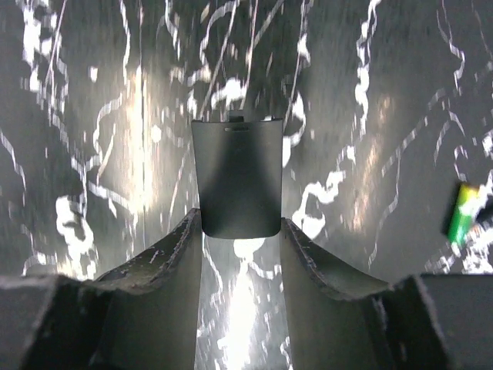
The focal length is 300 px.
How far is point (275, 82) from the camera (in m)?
0.18
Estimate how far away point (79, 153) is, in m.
0.20
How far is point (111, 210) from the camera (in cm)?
21.4
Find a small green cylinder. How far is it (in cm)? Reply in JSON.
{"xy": [463, 217], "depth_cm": 20.6}
